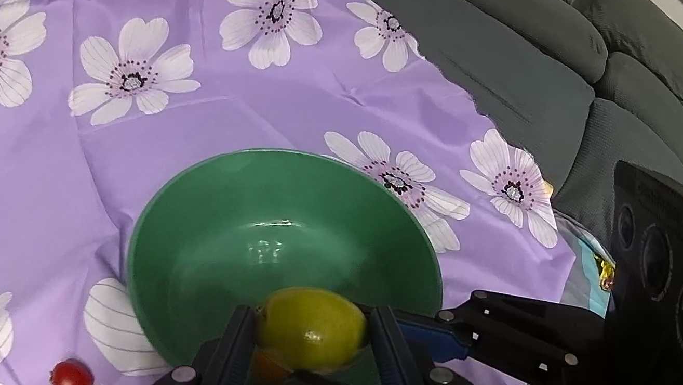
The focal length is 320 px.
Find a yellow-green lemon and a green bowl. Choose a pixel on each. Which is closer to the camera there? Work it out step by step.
Yellow-green lemon: at (310, 328), depth ≈ 10.7 cm
Green bowl: at (211, 227), depth ≈ 26.1 cm
Depths: 10.7 < 26.1
Closer to the camera: yellow-green lemon
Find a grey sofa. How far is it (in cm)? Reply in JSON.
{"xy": [549, 49], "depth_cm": 53.7}
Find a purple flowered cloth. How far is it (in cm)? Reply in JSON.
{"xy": [55, 184], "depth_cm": 26.2}
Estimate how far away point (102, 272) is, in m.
0.194
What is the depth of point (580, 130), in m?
0.514
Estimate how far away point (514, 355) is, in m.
0.108
